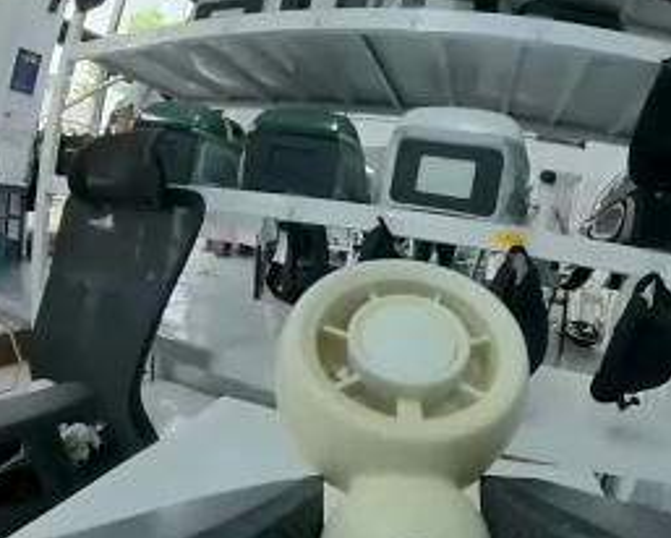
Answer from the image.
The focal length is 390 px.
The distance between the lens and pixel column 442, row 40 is 77.9cm.
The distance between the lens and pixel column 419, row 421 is 8.6cm.
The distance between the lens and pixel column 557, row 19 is 76.4cm.
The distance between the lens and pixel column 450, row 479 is 8.3cm.
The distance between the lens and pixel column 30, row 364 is 87.0cm.
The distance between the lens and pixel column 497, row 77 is 92.2cm.
